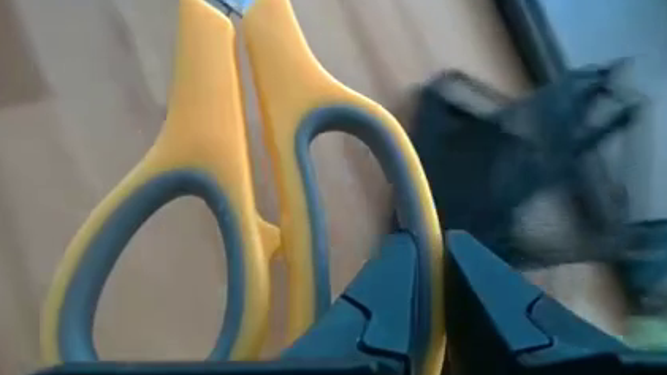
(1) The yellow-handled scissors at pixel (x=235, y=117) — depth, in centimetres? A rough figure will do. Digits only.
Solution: 11
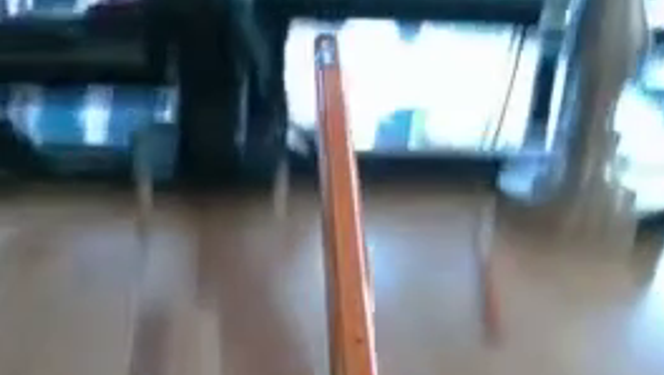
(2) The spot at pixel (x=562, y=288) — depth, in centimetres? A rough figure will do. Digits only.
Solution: 50
